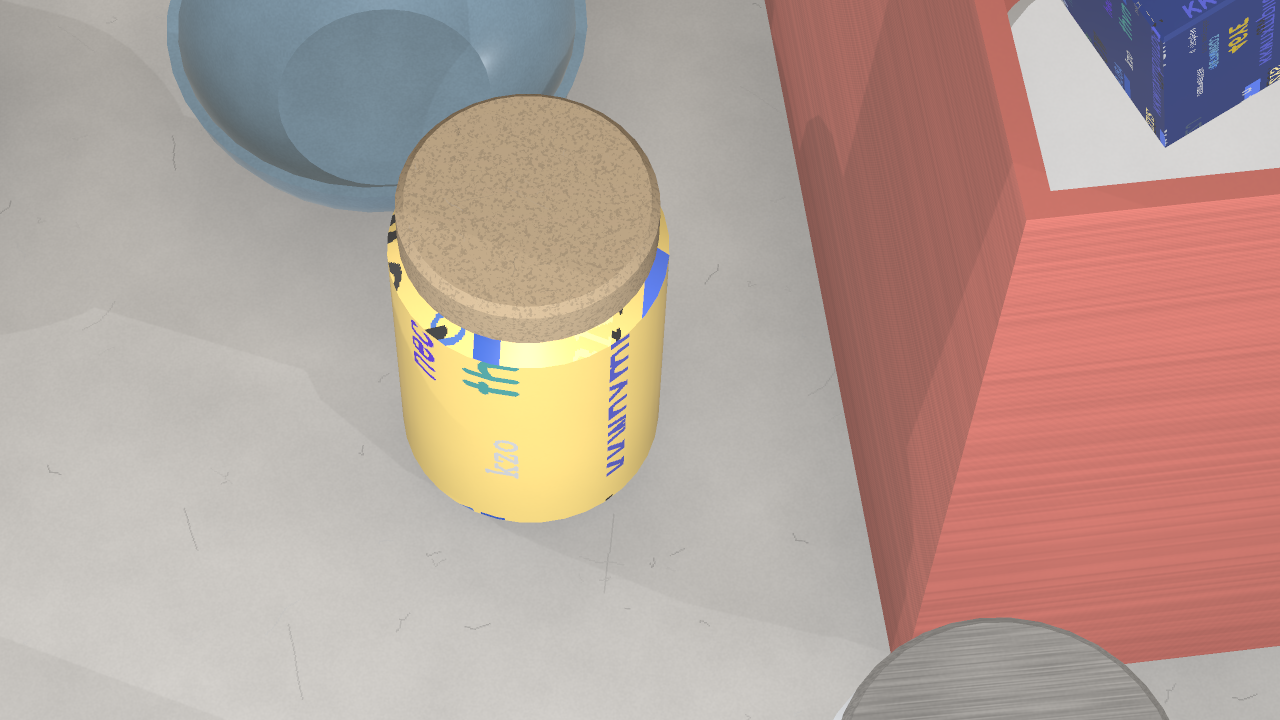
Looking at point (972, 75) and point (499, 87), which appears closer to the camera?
point (972, 75)

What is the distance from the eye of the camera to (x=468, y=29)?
2.593 feet

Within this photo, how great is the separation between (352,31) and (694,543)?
0.595 ft

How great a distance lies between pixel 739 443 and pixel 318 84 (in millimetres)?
158

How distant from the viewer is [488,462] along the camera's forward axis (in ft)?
2.265

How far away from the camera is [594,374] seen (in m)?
0.657

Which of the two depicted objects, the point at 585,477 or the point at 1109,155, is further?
the point at 585,477

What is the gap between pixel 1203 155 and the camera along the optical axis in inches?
25.81

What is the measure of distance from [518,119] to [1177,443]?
16.9cm

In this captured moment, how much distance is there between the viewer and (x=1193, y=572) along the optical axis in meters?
0.663

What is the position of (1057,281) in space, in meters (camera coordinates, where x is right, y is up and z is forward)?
(0.078, 0.015, 0.533)

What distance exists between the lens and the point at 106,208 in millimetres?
766

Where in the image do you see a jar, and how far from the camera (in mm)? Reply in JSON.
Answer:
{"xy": [529, 306], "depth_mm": 631}

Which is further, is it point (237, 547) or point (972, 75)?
point (237, 547)

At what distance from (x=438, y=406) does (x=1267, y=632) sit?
0.213 metres

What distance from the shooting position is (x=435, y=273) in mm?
635

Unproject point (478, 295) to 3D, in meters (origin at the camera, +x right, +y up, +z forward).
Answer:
(-0.036, 0.014, 0.632)

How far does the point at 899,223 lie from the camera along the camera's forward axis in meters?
0.635
